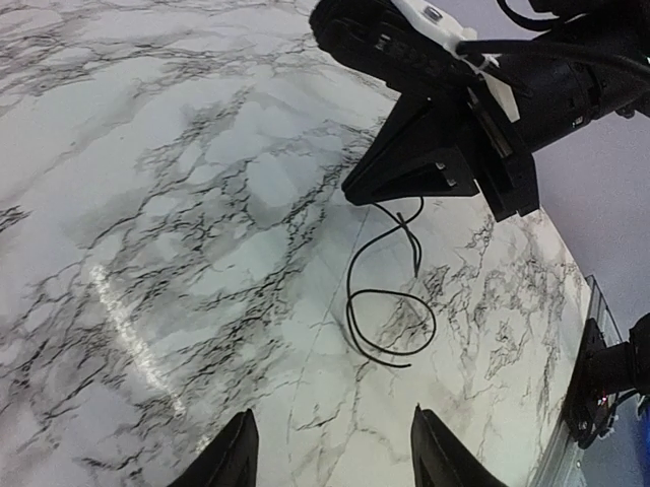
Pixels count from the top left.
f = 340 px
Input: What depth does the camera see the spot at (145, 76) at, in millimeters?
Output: about 216 mm
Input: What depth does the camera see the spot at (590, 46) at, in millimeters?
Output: about 114 mm
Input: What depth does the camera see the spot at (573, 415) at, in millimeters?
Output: about 284 mm
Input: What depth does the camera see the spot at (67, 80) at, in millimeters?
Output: about 181 mm
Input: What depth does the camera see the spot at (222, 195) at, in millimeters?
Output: about 208 mm
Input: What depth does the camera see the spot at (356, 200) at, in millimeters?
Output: about 208 mm
